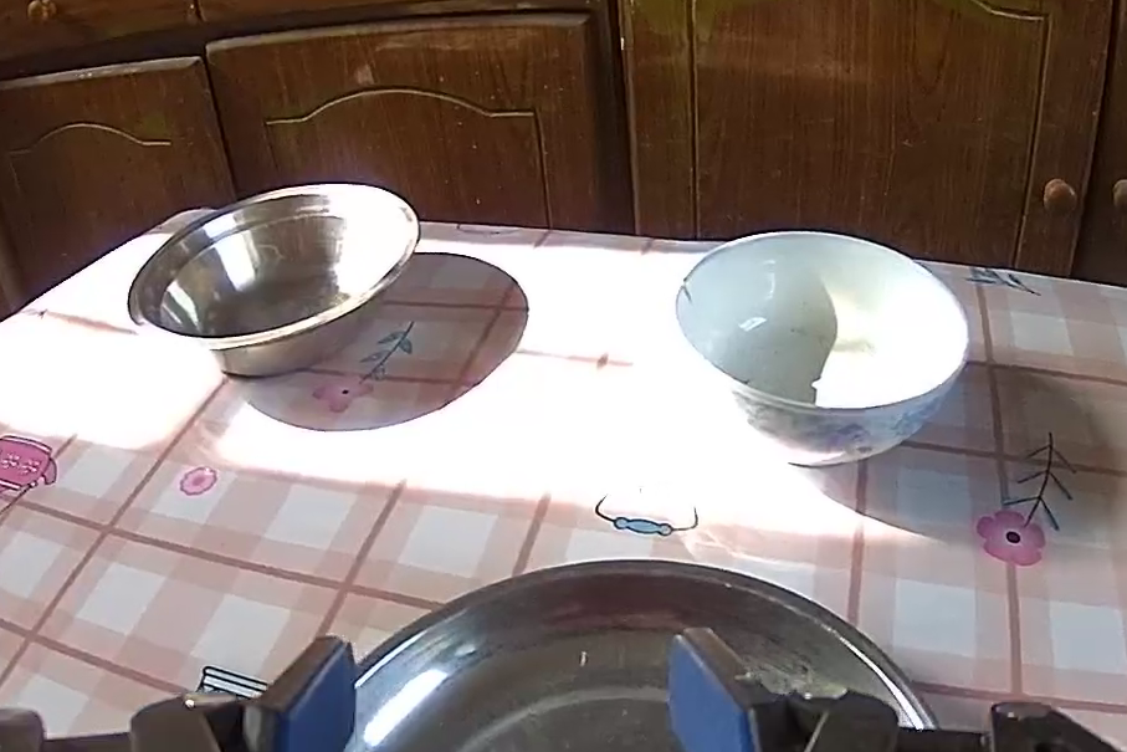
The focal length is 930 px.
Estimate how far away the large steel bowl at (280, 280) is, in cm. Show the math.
True size ≈ 15.7 cm
Edge pixels: (164, 329), (418, 224)
Apparent size = √((418 − 164)² + (329 − 224)²) = 275 px
Depth = focal length × true size ÷ apparent size = 930 × 15.7 ÷ 275 = 53.1 cm
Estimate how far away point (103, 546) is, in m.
0.41
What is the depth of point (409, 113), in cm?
76.4
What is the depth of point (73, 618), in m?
0.38
